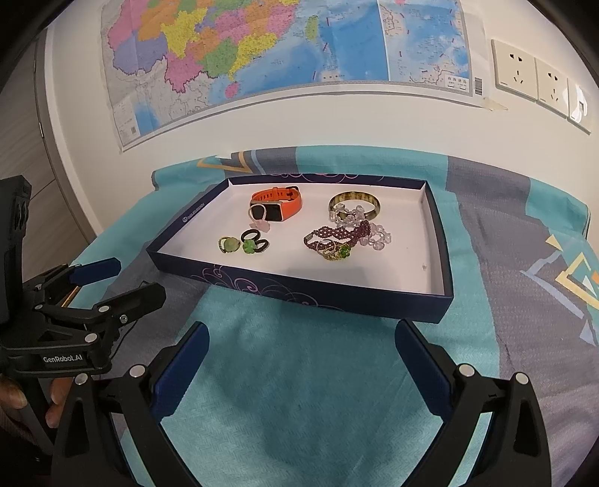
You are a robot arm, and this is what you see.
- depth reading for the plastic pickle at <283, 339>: no plastic pickle visible
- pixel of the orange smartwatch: <277, 204>
